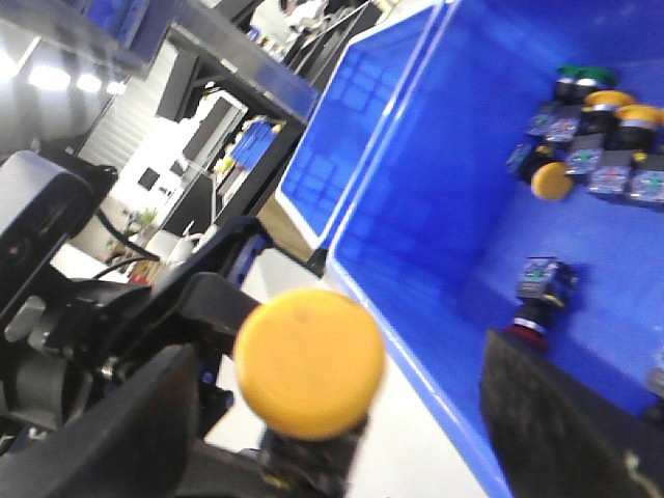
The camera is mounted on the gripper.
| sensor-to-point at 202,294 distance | 0.195 metres |
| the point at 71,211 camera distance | 0.207 metres |
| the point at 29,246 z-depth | 0.196 metres |
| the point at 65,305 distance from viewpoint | 0.195 metres |
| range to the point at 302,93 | 1.055 metres |
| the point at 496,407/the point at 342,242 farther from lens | the point at 342,242 |
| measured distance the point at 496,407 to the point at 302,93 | 1.009 metres |
